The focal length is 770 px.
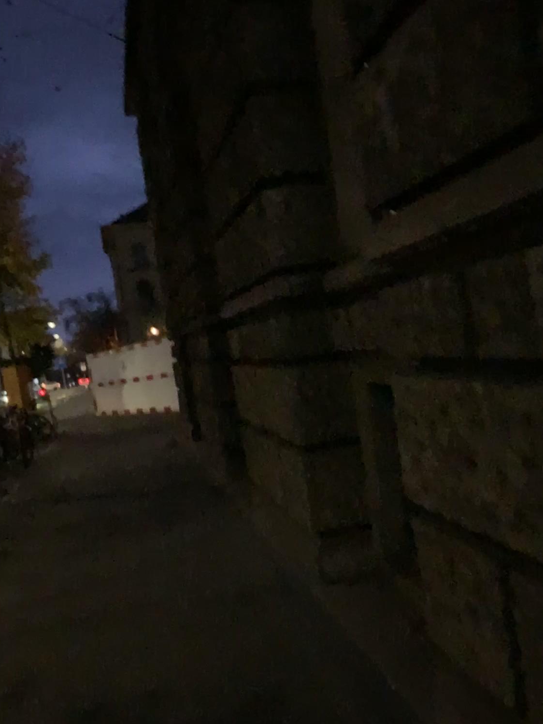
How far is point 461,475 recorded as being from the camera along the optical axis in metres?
2.26

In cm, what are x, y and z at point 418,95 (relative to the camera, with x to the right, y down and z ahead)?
(40, -73, 211)

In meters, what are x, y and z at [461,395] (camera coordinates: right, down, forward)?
(0.54, 0.10, 2.20)

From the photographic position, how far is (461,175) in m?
1.95

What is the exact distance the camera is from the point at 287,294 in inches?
178

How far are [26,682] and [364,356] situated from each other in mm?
2306

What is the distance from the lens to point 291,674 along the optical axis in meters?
3.34

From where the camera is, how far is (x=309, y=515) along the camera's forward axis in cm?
441

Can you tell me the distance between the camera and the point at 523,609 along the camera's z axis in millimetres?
1980

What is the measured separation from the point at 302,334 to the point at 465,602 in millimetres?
2343

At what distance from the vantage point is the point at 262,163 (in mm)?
4336

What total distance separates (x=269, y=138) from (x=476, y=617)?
9.59 ft

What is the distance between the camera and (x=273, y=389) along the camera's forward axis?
485 centimetres

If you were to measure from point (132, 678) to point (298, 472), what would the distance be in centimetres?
145

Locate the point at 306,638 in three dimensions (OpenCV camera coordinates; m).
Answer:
(0.16, 1.33, 3.69)

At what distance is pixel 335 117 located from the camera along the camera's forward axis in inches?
173
